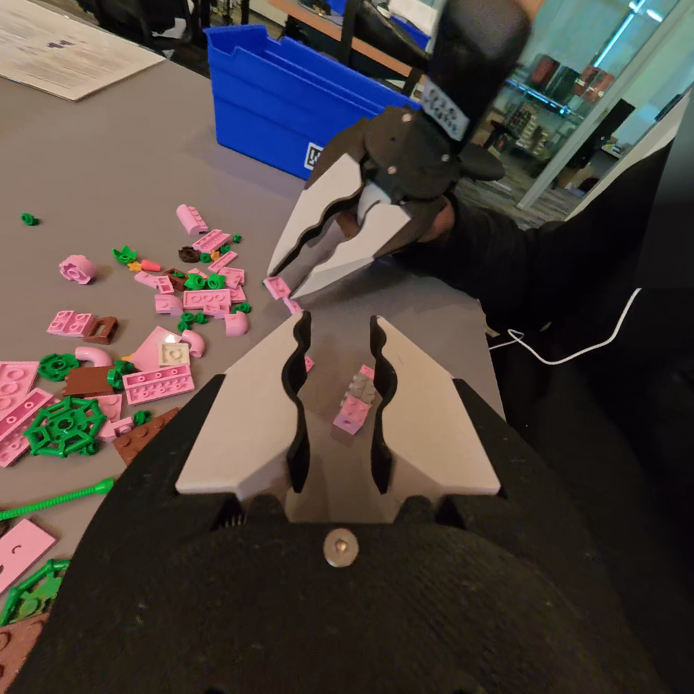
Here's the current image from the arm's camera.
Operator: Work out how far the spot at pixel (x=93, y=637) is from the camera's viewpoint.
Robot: Depth: 41 millimeters.
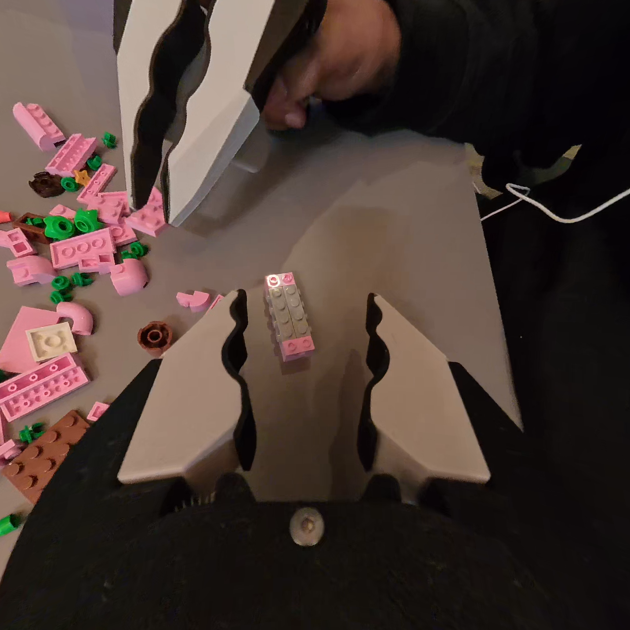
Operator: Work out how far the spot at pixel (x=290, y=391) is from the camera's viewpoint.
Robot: Depth: 158 millimeters.
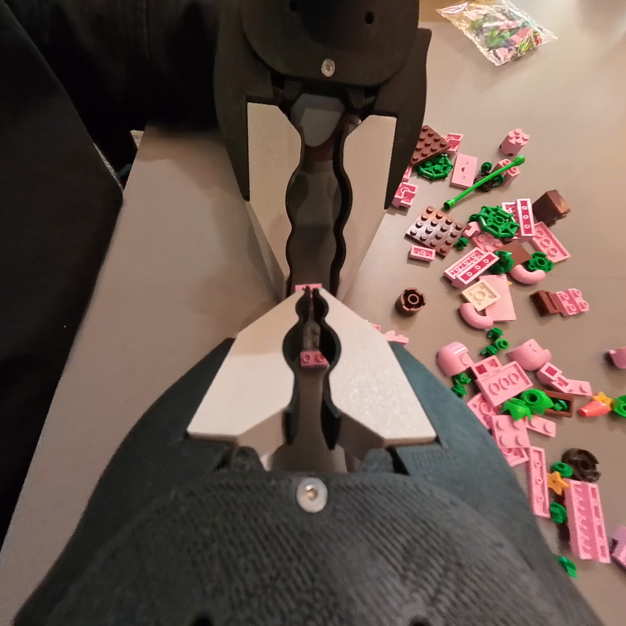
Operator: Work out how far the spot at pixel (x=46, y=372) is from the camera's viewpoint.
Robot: Depth: 153 millimeters.
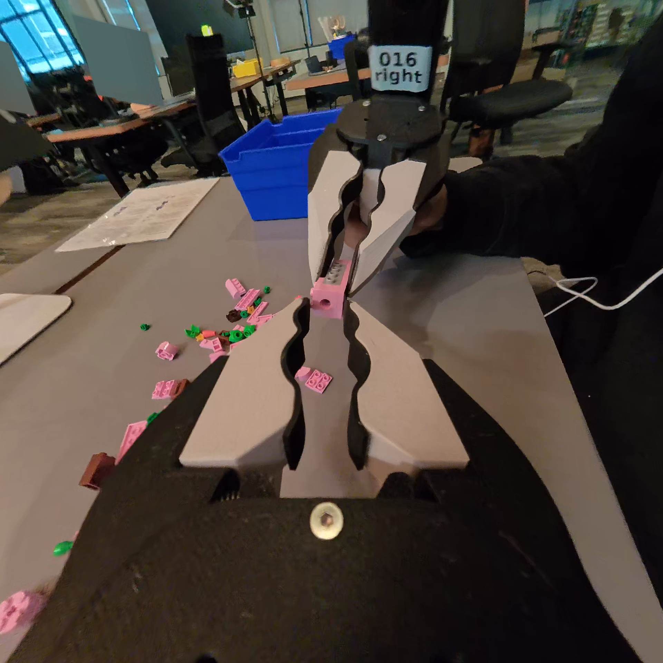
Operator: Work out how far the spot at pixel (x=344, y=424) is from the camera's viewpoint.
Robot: Depth: 202 millimeters.
